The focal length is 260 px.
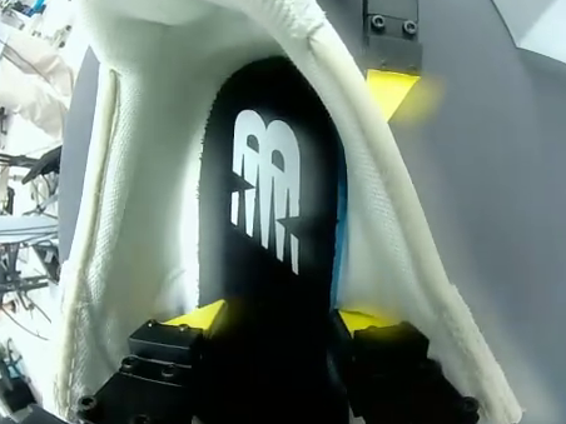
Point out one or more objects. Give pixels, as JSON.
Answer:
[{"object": "black insole", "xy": [268, 205]}]

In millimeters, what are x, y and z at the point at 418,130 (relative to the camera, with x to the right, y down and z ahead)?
(69, -41, 117)

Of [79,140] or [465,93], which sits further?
[79,140]

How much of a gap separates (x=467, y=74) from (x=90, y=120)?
0.283 meters

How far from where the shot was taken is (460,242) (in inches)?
4.41

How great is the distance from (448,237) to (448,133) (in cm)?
5.3

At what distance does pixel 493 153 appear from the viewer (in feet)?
0.349

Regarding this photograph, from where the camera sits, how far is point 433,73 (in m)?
0.114

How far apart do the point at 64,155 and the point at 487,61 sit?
35.0 centimetres

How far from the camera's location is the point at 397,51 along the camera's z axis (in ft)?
0.240

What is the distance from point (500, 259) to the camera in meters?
0.105

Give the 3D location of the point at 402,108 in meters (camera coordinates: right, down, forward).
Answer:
(0.062, -0.053, 0.119)

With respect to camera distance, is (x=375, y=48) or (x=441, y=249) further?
(x=441, y=249)

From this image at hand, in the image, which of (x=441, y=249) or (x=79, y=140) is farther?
(x=79, y=140)

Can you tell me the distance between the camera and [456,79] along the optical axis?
0.363 feet

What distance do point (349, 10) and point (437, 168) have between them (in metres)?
0.109

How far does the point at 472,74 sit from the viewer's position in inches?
4.24

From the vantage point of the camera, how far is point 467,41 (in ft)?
0.351
